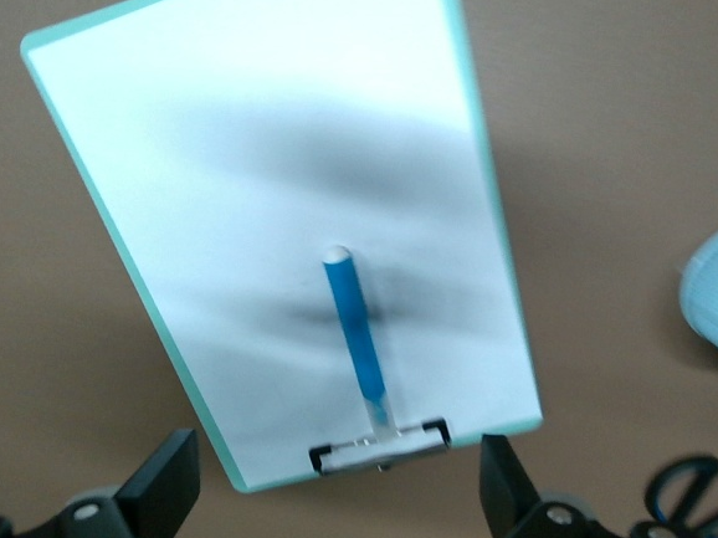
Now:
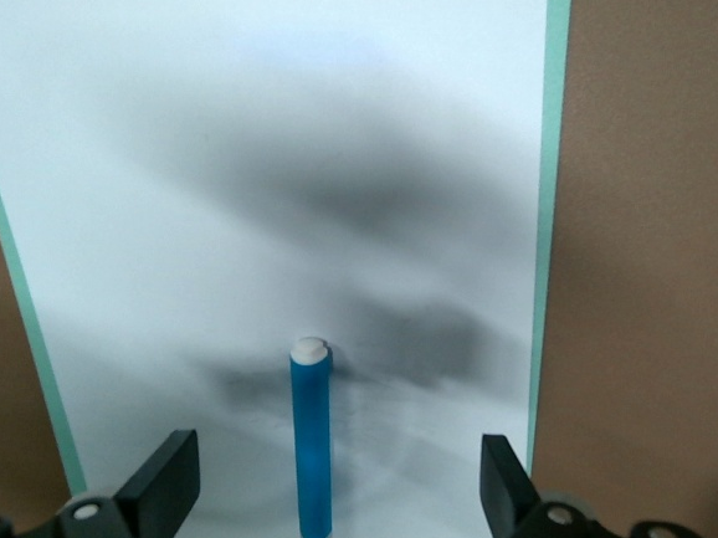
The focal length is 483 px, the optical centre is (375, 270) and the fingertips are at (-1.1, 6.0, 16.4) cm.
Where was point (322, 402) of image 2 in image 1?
[354, 291]
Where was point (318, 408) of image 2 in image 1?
[352, 295]
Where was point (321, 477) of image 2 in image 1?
[367, 348]
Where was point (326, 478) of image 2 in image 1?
[371, 349]
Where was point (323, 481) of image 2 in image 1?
[369, 351]
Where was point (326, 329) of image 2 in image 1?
[343, 239]
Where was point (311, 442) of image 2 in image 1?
[353, 321]
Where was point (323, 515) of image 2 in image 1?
[376, 375]
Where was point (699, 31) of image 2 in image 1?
out of view
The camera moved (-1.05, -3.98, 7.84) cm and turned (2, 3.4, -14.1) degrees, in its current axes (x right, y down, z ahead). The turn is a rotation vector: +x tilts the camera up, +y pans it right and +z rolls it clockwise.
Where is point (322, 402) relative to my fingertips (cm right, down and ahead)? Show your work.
Match in image 1: (354, 291)
Lens distortion: small
With the camera's turn undone = (354, 291) rotated by (-2, -3.4, 14.1) degrees = (319, 299)
Parallax in y = 299 - 402 = -103 px
Pixels from centre = 299 - 270 = 29 px
Depth = (focal length · move down - pixels from centre · move ahead) / parallax = (483 · (-3.98) - 29 · 7.84) / (-103) = (-1922.34 - 227.36) / (-103) = -2149.7 / (-103) = 20.9 cm
Right of the camera = (x - centre x) · depth / focal length = (322 - 375) · 20.9 / 483 = -2.3 cm
Down from the camera = (y - centre y) · depth / focal length = (402 - 270) · 20.9 / 483 = 5.7 cm
Offset = (right, down, depth) - fingertips = (-2.3, 5.7, 20.9) - (-1.1, 6.0, 16.4) = (-1.2, -0.3, 4.5) cm
Would the fingertips close on that exact spot? no
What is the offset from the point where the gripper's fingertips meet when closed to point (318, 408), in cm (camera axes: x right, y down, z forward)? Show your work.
Match in image 1: (352, 295)
Lens distortion: small
With the camera's turn undone = (352, 295) rotated by (-2, -3.4, 14.1) degrees = (316, 302)
Parallax in y = 302 - 408 = -106 px
Pixels from centre = 302 - 270 = 32 px
Depth = (focal length · move down - pixels from centre · move ahead) / parallax = (483 · (-3.98) - 32 · 7.84) / (-106) = (-1922.34 - 250.88) / (-106) = -2173.22 / (-106) = 20.5 cm
Right of the camera = (x - centre x) · depth / focal length = (318 - 375) · 20.5 / 483 = -2.4 cm
Down from the camera = (y - centre y) · depth / focal length = (408 - 270) · 20.5 / 483 = 5.9 cm
Offset = (right, down, depth) - fingertips = (-2.4, 5.9, 20.5) - (-1.1, 6.0, 16.4) = (-1.3, -0.1, 4.1) cm
Would the fingertips close on that exact spot? no
